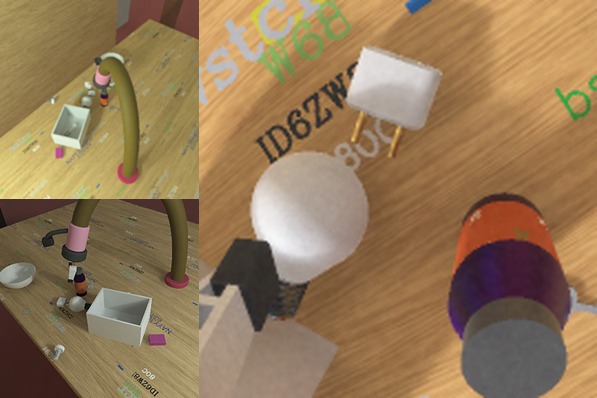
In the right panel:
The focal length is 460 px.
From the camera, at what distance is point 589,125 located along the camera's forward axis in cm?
20.4

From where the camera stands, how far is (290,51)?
0.223 metres

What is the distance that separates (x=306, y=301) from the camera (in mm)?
259

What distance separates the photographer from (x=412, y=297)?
245 mm

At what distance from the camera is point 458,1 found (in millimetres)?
200

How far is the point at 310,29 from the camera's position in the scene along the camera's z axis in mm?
218

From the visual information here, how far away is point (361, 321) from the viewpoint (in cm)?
25.5

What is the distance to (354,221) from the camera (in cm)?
19.8
